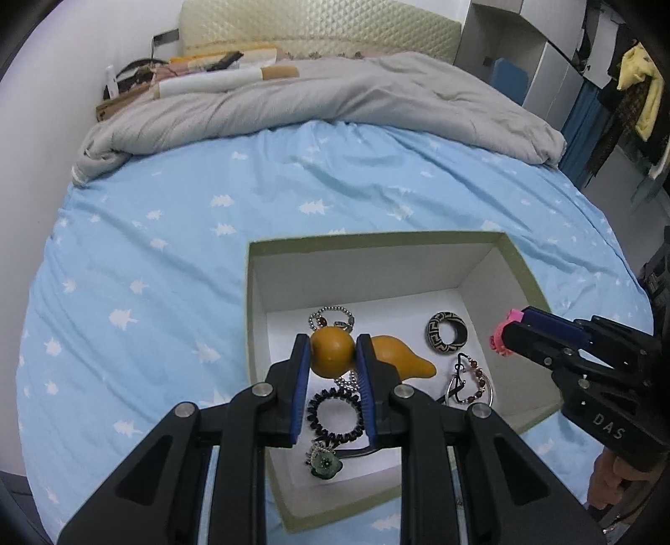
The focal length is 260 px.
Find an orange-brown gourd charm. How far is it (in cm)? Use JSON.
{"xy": [333, 347], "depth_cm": 12.1}
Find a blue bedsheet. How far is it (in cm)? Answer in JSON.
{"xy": [136, 317], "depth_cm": 22.7}
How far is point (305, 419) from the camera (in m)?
0.200
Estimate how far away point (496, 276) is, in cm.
23.3
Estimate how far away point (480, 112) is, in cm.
65.2
